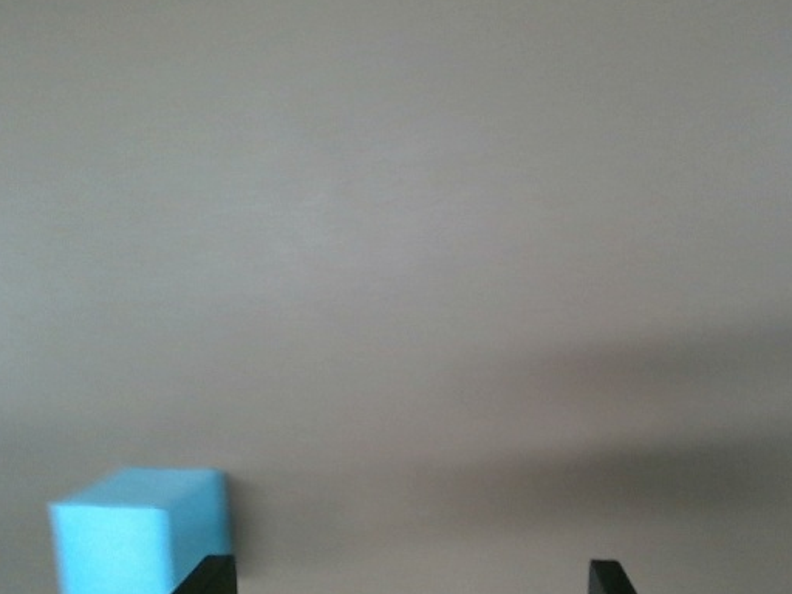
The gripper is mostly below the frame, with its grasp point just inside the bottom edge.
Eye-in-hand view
**Question:** Is the blue block at [132, 532] right of the gripper or left of it?
**Answer:** left

**Question:** Please estimate how far the blue block at [132, 532] lies ahead of the gripper tips along its pointing axis. Measure in inches. Digits only.
**Answer:** 5.6

